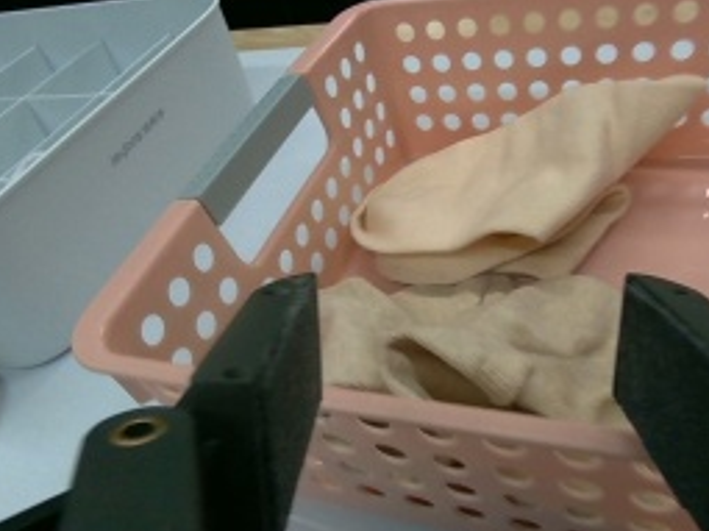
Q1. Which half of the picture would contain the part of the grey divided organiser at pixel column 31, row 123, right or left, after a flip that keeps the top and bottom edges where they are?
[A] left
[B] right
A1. [B]

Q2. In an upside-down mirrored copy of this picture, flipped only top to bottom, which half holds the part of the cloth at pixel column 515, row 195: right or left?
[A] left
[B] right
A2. [B]

